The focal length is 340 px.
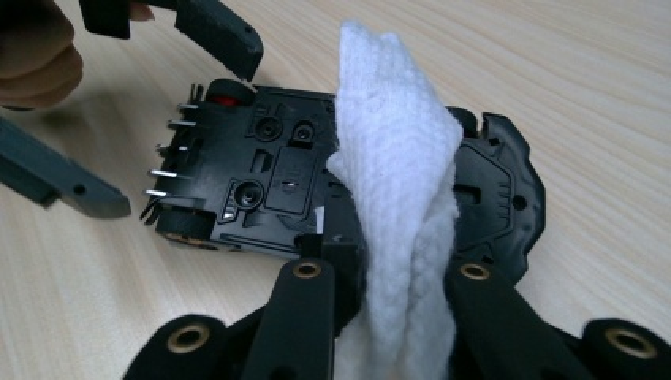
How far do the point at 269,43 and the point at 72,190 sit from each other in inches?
6.34

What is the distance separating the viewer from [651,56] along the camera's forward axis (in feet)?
0.590

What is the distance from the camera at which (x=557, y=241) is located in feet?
0.428

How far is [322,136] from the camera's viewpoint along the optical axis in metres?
0.112

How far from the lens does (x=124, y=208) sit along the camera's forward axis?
10.7cm

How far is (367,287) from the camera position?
0.077 metres

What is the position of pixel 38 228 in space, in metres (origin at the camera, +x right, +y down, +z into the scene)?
(-0.138, 0.018, 0.159)

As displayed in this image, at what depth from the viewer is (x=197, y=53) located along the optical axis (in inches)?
8.91

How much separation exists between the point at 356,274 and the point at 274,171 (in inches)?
1.83

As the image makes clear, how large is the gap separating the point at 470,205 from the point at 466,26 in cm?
16.1

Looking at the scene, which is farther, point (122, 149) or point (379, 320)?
point (122, 149)

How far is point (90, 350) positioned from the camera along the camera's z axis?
12.6 centimetres

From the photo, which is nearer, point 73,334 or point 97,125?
point 73,334

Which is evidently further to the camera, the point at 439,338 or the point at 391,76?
the point at 391,76

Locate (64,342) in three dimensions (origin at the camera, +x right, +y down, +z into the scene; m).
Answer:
(-0.102, 0.057, 0.129)

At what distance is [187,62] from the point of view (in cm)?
22.1

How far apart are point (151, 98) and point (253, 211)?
14.5 cm

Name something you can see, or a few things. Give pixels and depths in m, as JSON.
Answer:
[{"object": "white wipe", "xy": [394, 159], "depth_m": 0.079}]
